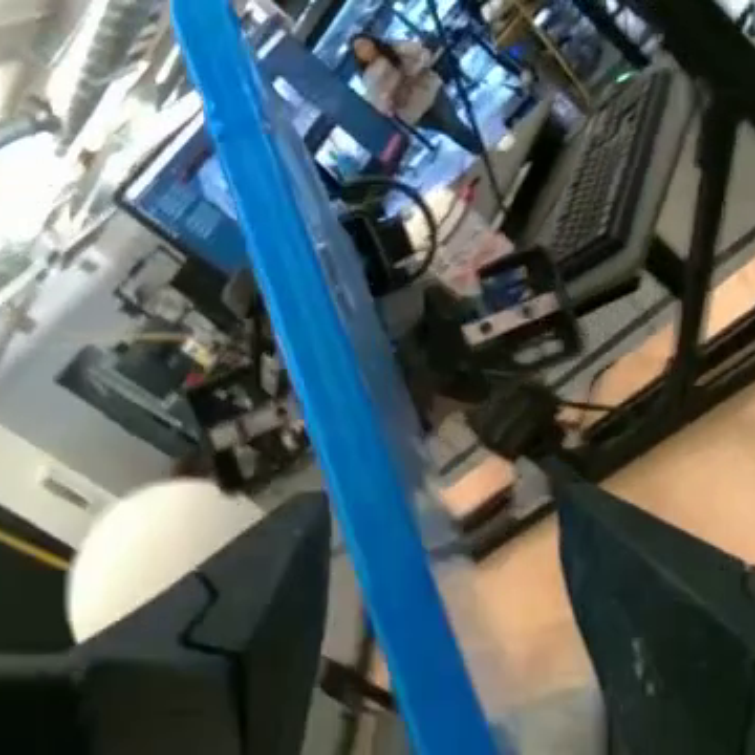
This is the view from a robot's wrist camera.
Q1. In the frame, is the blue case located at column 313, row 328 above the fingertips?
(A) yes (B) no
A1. A

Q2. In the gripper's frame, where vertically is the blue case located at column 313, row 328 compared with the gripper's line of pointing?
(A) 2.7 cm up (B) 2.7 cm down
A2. A

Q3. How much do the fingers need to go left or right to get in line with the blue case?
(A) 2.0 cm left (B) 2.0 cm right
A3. A

